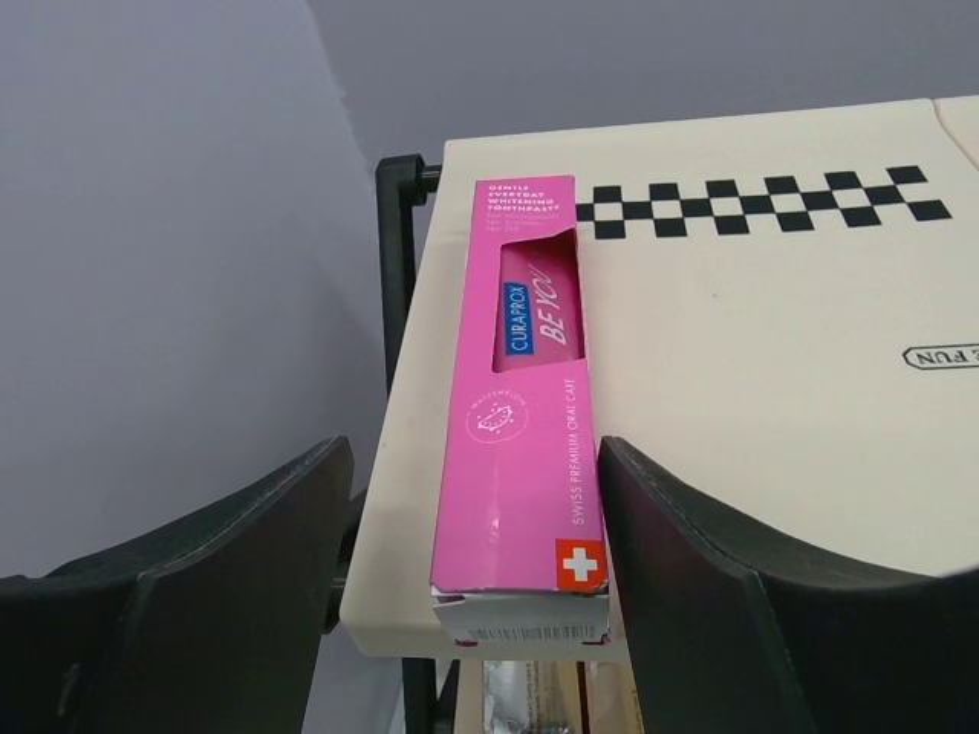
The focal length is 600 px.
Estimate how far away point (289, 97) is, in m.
0.351
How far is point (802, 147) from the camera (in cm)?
26.6
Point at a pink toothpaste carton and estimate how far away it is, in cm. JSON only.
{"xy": [517, 558], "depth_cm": 12.0}
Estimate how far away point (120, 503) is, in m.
0.246
